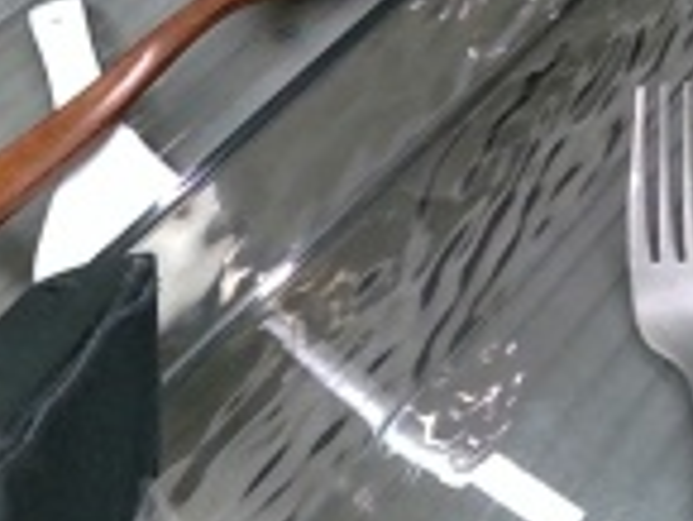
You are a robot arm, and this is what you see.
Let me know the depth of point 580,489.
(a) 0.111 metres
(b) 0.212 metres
(b)
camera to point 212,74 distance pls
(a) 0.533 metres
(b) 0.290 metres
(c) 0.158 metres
(b)
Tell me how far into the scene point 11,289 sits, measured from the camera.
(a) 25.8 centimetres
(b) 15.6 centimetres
(a)
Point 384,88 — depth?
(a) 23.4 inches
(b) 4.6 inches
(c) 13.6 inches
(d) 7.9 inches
(d)
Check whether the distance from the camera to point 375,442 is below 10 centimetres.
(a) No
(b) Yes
(a)
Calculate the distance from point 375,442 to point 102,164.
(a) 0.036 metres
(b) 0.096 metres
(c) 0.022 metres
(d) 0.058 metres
(b)
